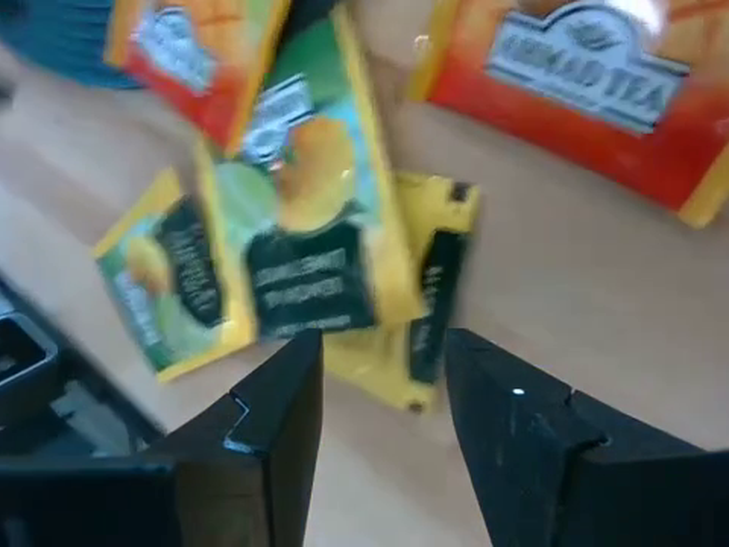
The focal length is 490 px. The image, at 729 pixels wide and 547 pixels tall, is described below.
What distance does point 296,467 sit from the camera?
7.4 centimetres

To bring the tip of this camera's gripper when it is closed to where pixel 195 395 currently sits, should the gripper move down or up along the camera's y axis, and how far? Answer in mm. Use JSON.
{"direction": "down", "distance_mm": 30}

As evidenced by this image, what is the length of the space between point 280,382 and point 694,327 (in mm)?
76

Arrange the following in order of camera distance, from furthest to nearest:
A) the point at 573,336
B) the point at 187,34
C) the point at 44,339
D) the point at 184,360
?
the point at 44,339, the point at 184,360, the point at 187,34, the point at 573,336

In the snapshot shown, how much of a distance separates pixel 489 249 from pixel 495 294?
0.033 feet

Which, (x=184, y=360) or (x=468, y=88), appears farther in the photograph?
(x=184, y=360)

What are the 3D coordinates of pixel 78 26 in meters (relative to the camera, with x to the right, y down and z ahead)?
(-0.098, -0.085, 0.165)

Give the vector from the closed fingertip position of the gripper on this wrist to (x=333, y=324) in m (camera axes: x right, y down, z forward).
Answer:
(-0.015, -0.005, 0.024)

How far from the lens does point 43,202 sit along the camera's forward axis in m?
0.220

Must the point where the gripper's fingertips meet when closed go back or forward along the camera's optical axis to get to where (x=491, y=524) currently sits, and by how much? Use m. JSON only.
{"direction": "back", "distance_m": 0.024}

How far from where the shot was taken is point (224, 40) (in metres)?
0.127

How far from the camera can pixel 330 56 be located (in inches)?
4.48

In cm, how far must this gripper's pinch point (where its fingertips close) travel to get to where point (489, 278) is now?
2.8

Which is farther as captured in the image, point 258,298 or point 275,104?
point 258,298

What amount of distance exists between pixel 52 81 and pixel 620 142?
200mm

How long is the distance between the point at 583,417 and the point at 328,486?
4.68 inches

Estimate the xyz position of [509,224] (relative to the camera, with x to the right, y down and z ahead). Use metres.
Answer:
(0.031, -0.010, 0.106)

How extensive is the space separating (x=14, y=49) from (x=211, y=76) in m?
0.122

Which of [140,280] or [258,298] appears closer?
[258,298]

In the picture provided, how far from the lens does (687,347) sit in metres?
0.095

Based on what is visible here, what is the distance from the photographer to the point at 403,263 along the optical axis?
119 mm

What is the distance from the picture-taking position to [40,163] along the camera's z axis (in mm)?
211

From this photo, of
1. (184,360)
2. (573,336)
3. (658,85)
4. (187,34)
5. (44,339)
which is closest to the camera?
(658,85)

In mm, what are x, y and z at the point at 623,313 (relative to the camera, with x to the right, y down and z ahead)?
(51, 8, 99)

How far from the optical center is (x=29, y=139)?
0.210 meters

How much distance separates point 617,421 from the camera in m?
0.067

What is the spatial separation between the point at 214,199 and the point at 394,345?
6.9 cm
